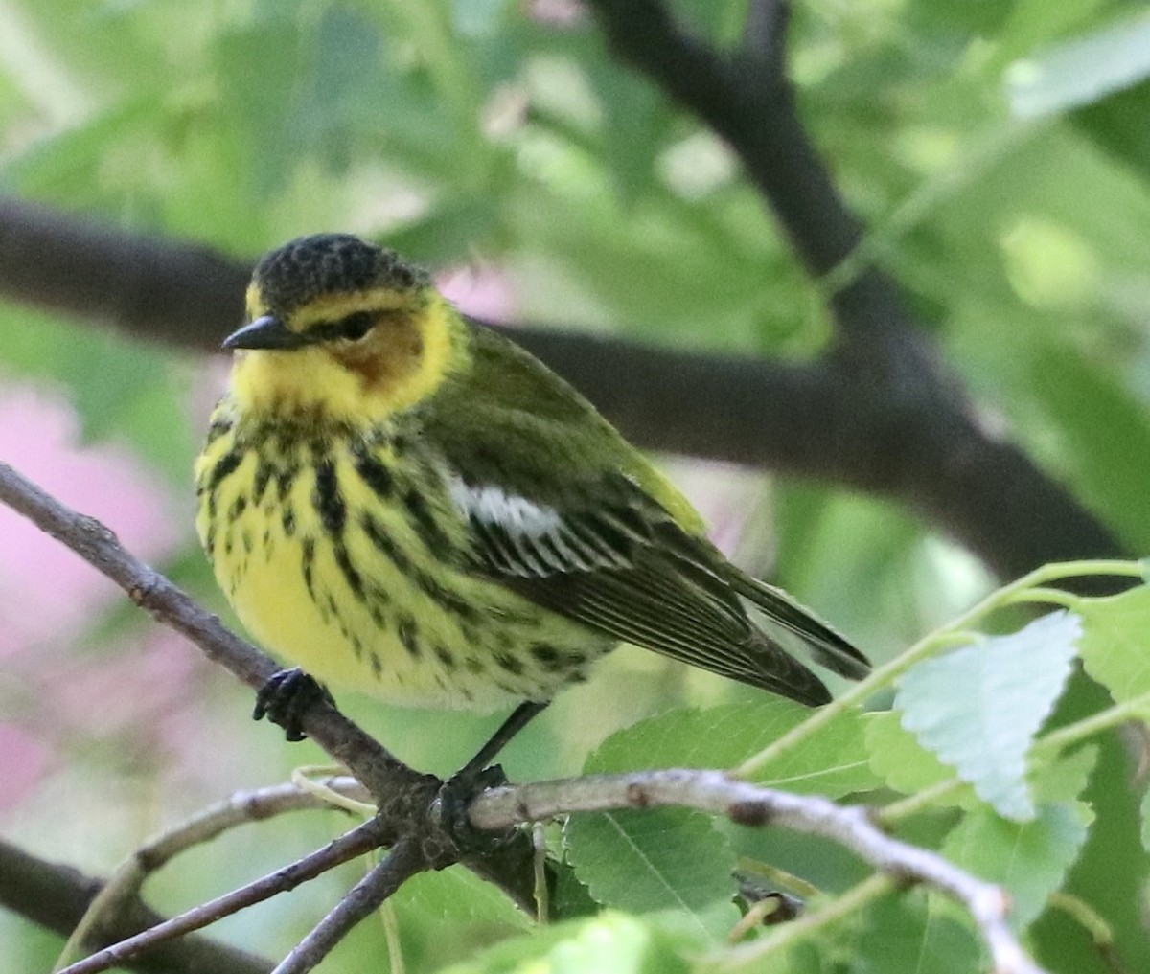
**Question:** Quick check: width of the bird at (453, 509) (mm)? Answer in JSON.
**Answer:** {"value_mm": 65}

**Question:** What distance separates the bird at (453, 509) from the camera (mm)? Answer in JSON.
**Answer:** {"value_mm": 355}

